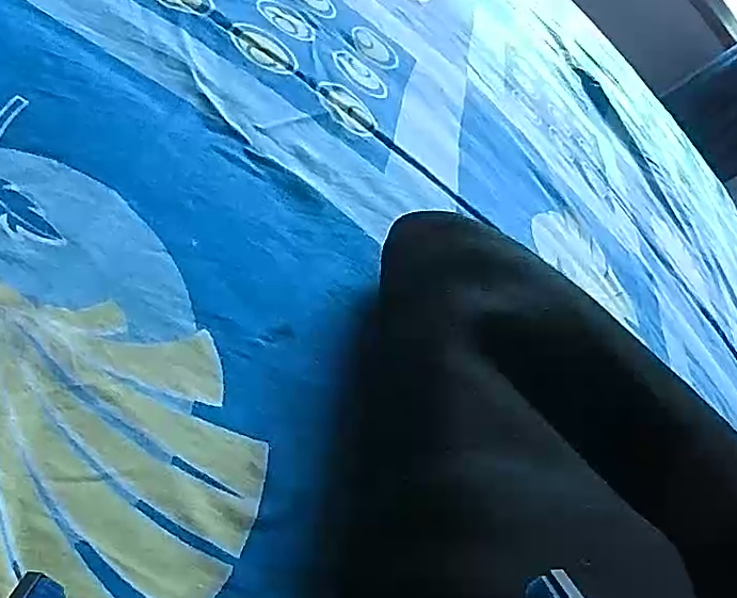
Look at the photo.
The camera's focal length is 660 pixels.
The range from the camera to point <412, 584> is 126 millimetres.
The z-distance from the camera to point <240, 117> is 236 millimetres.
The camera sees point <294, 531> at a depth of 153 millimetres.
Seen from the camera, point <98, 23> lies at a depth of 214 millimetres.
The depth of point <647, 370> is 227 millimetres.
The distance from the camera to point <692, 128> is 2882 millimetres.
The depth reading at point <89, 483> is 124 millimetres.
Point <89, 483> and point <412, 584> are 71 millimetres apart.
